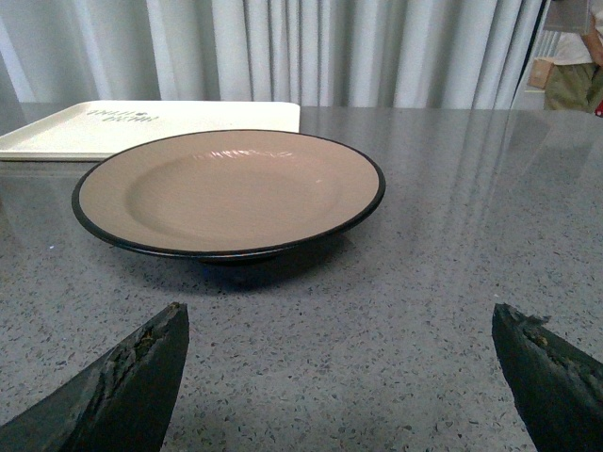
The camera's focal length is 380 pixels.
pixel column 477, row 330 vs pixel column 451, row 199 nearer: Pixel column 477, row 330.
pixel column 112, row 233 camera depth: 8.2 inches.
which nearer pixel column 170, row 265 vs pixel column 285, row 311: Pixel column 285, row 311.
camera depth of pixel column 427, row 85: 27.1 inches.
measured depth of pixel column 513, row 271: 10.3 inches.
